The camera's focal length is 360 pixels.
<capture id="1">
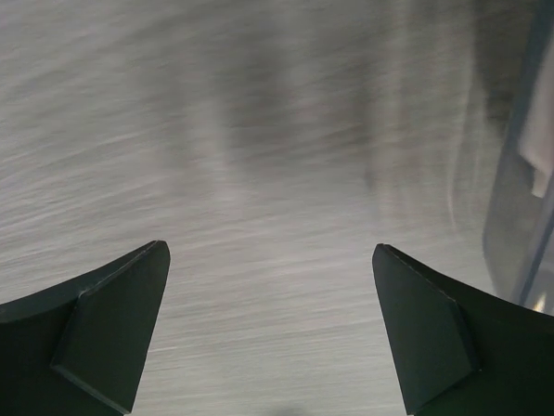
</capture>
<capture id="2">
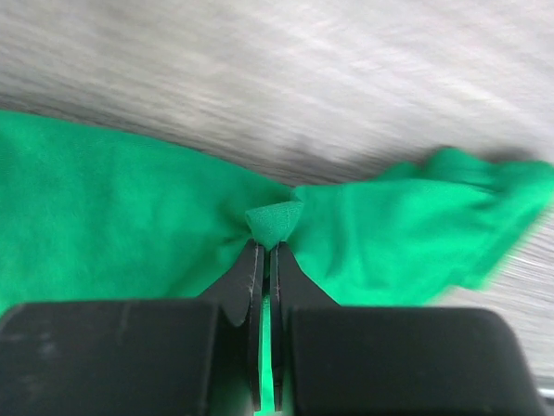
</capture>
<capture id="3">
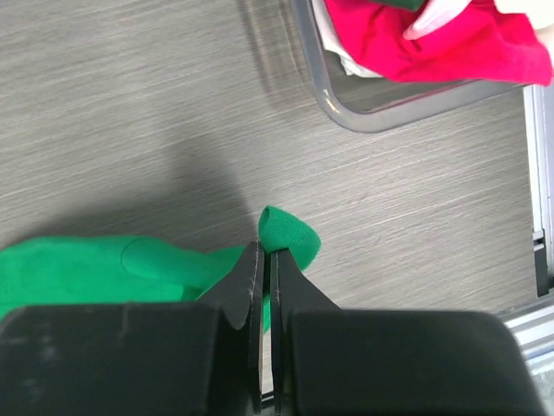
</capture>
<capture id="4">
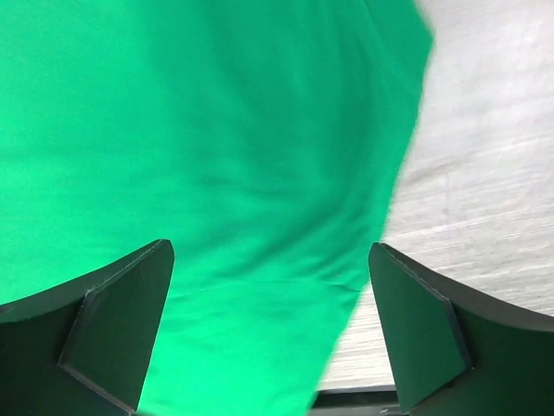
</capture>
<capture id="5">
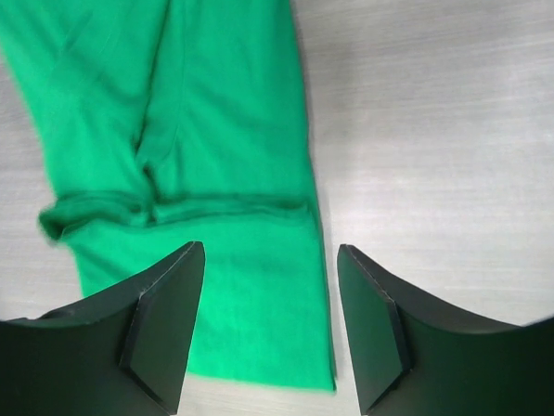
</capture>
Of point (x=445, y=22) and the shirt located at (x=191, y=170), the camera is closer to point (x=445, y=22).
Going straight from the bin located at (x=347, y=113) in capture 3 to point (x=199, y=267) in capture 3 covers 17.1 cm.
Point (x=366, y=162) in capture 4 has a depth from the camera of 18.6 cm.
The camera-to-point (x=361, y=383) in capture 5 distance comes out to 10.9 cm.
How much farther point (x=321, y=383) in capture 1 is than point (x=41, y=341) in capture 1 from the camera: 18.0 cm.
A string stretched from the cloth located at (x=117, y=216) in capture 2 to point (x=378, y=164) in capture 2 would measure 13.4 cm.
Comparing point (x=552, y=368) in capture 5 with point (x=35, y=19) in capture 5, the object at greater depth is point (x=35, y=19) in capture 5.
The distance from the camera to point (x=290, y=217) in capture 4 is 20.5 cm.
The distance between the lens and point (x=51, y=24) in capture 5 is 24.4 cm.
